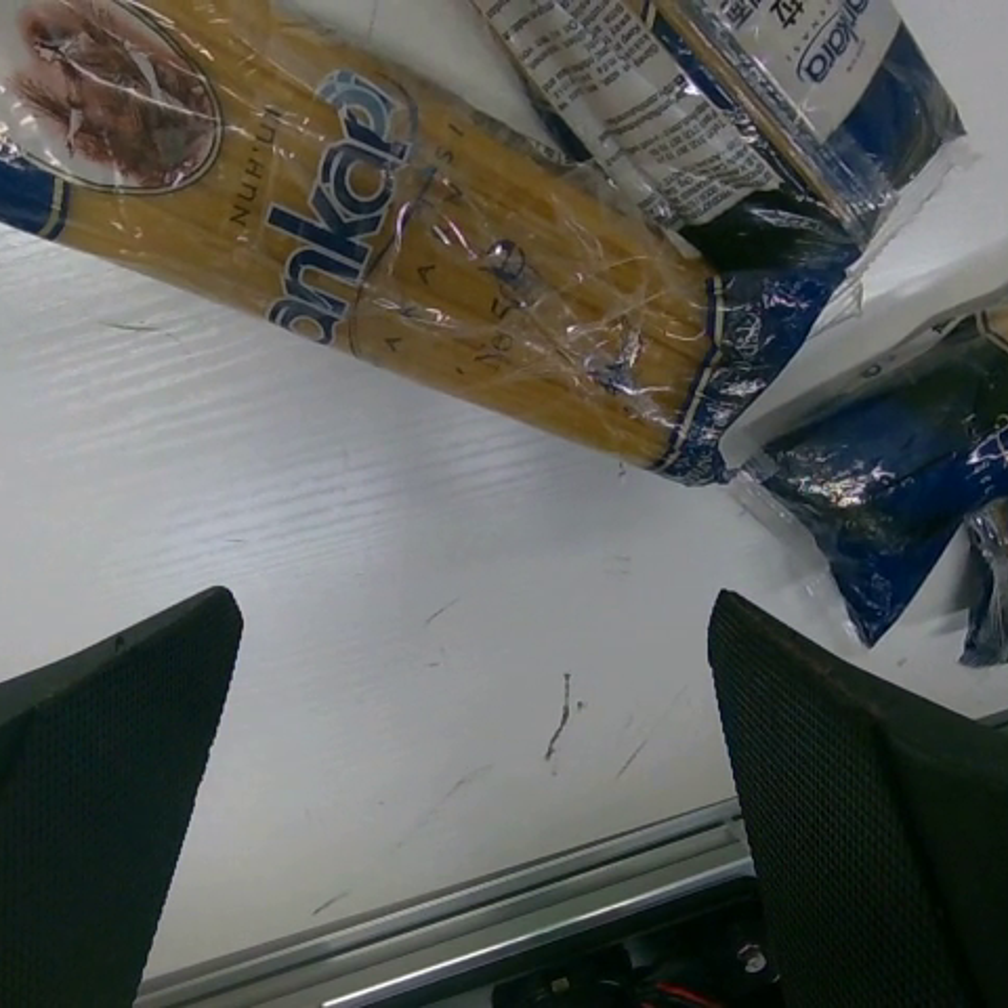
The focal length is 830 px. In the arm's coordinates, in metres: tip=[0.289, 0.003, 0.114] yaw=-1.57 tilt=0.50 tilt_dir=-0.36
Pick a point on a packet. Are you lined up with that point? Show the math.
Packet: at (219, 148)
Where the gripper would land: (416, 425)
Gap right in the picture: about -0.043 m
Gap up in the picture: about 0.076 m
Picture right, in the arm's axes = (cos(yaw), sin(yaw)) = (cos(-1.57), sin(-1.57)) = (0.001, -1.000)
Picture up, in the arm's axes = (-sin(yaw), cos(yaw)) = (1.000, 0.001)
Move = gap right * picture right + gap up * picture up = -0.043 * (0.001, -1.000) + 0.076 * (1.000, 0.001) = (0.076, 0.043) m
New position = tip + move = (0.289, 0.003) + (0.076, 0.043) = (0.365, 0.046) m
Length of the move = sqrt(0.076^2 + 0.043^2) = 0.087 m
Lined up (within 0.02 m)? 0.087 >= 0.02, so no
